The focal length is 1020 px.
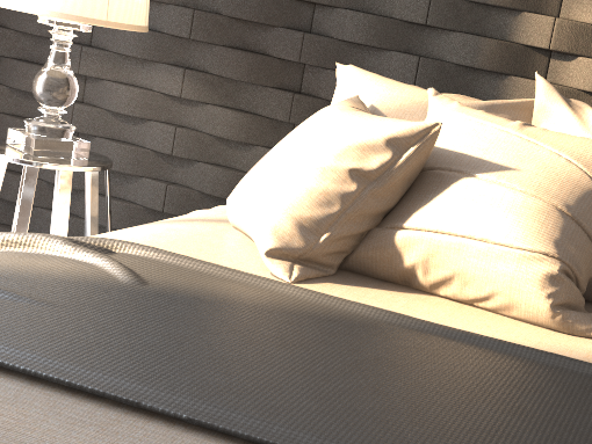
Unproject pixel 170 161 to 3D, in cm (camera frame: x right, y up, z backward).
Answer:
(-42, 21, -365)

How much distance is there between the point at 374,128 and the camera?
2.20 metres

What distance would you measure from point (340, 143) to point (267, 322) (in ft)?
1.86

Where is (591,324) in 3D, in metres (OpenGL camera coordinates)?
(0.60, -0.21, -2.04)

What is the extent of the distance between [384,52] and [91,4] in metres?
0.89

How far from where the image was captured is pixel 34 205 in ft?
12.7

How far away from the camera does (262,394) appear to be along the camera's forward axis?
148 cm

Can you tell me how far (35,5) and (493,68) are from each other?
51.5 inches

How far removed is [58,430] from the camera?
4.55 ft

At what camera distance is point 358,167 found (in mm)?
2175

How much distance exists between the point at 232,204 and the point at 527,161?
2.30 feet

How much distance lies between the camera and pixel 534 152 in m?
2.19

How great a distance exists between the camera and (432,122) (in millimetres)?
2145

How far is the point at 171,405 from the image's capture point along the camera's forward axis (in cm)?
143

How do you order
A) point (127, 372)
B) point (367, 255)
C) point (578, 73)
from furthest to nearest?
point (578, 73)
point (367, 255)
point (127, 372)

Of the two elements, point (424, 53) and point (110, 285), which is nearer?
point (110, 285)

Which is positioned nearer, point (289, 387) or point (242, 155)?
point (289, 387)

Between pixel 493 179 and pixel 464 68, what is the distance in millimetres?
1092

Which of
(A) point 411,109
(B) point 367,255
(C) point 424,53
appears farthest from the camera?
(C) point 424,53

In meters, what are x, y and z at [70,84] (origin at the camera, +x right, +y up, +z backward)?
(-0.64, 0.40, -3.14)

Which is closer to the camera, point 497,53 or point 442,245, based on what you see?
point 442,245

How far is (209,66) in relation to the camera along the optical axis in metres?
3.53

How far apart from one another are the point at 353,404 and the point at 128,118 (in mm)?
2386
